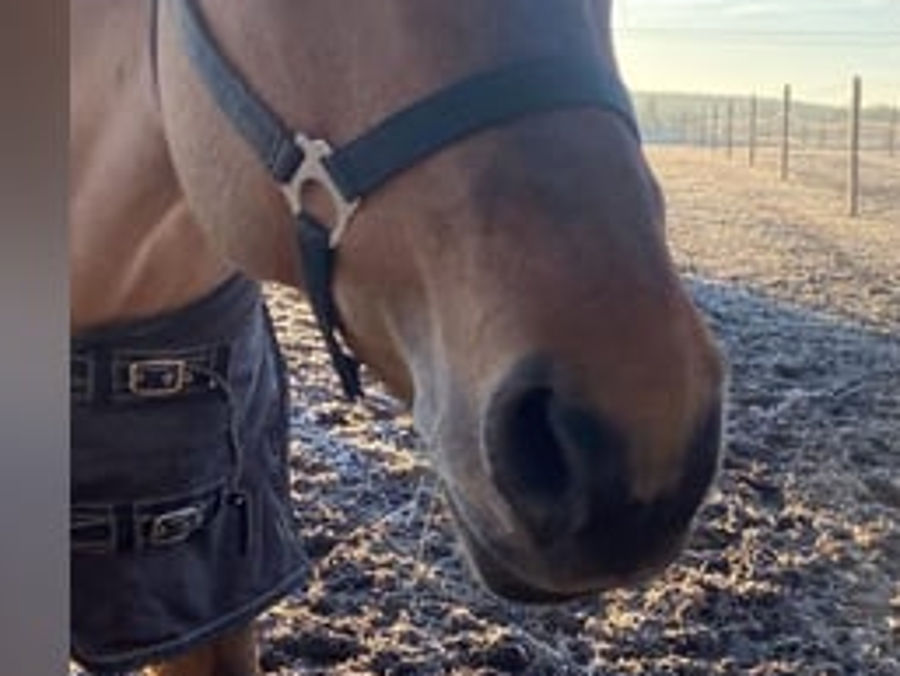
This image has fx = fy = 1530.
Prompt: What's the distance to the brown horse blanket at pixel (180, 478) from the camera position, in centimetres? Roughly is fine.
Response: approx. 197 cm

